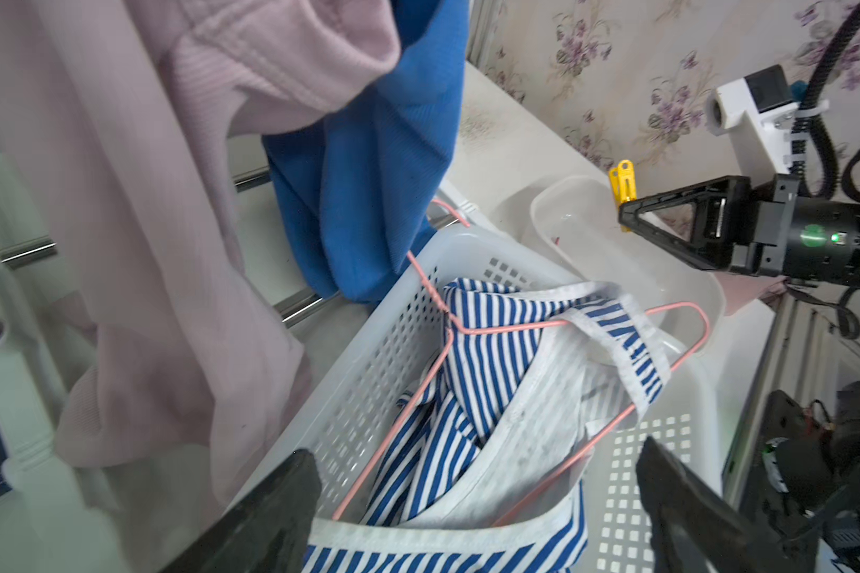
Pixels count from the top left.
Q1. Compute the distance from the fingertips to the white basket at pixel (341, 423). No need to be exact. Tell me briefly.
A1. Something like 17 cm.

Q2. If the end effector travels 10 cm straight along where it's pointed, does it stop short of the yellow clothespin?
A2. yes

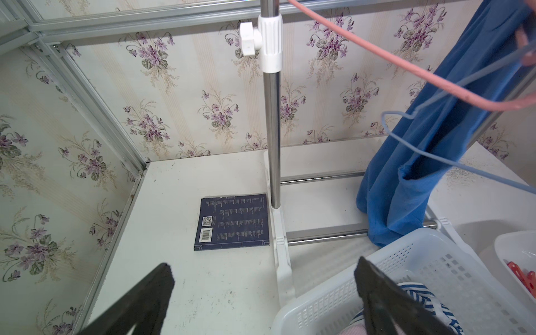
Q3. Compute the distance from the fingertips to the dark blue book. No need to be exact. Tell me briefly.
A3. Something like 41 cm.

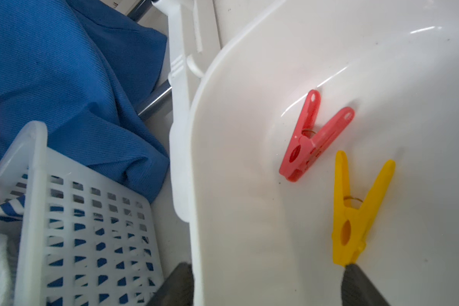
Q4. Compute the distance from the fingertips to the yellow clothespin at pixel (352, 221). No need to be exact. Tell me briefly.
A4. Something like 6 cm.

